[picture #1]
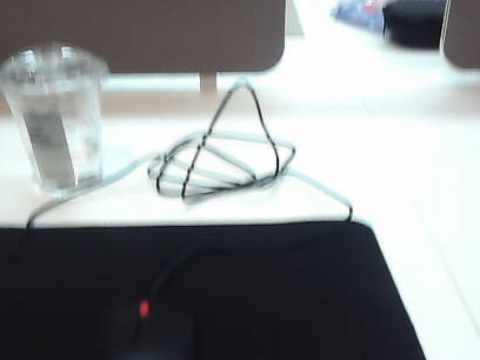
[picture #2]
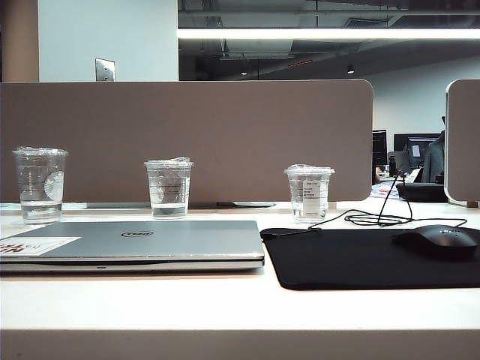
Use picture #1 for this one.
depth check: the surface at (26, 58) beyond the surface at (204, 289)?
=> yes
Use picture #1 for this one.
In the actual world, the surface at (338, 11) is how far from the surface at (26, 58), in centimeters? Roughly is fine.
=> Around 76 centimetres.
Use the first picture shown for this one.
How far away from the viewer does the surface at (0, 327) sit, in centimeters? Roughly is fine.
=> About 33 centimetres.
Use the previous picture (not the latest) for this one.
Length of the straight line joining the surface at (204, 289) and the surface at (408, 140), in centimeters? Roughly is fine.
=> Just about 31 centimetres.
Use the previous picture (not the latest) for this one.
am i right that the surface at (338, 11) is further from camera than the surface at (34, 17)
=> yes
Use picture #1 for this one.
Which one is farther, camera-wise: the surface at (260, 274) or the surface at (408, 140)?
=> I'd go with the surface at (408, 140).
